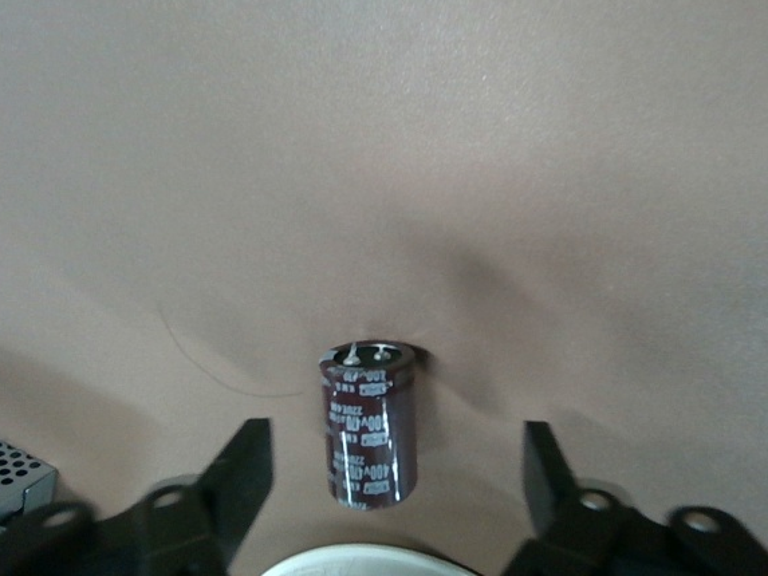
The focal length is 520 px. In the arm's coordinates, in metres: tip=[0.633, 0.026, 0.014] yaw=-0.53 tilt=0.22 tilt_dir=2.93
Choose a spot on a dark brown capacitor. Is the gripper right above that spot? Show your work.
Dark brown capacitor: at (366, 381)
Where the gripper would land: (396, 456)
Gap right in the picture ≈ -0.006 m
Gap up in the picture ≈ 0.028 m
Picture right, in the arm's axes = (cos(yaw), sin(yaw)) = (cos(-0.53), sin(-0.53)) = (0.863, -0.506)
Picture up, in the arm's axes = (-sin(yaw), cos(yaw)) = (0.506, 0.863)
Move = gap right × picture right + gap up × picture up = -0.006 × (0.863, -0.506) + 0.028 × (0.506, 0.863) = (0.009, 0.027) m
Target = tip + move = (0.633, 0.026) + (0.009, 0.027) = (0.642, 0.053) m
Distance to move = √(0.009² + 0.027²) = 0.028 m
Lined up (within 0.02 m)? 0.028 ≥ 0.02, so no
